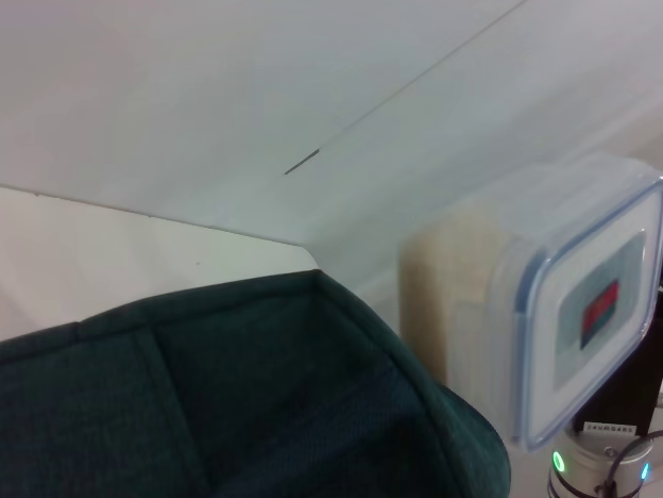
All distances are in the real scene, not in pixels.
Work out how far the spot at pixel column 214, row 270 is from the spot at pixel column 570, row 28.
The estimated distance from the spot at pixel column 570, row 28 to the spot at pixel column 214, row 270 is 0.421m.
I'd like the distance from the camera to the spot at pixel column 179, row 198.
The camera depth at the spot at pixel column 179, row 198 is 0.580m.
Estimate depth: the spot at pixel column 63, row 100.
Looking through the camera, the spot at pixel column 63, row 100 is about 0.390m away.
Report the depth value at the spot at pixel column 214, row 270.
Looking through the camera, the spot at pixel column 214, row 270 is about 0.636m away.
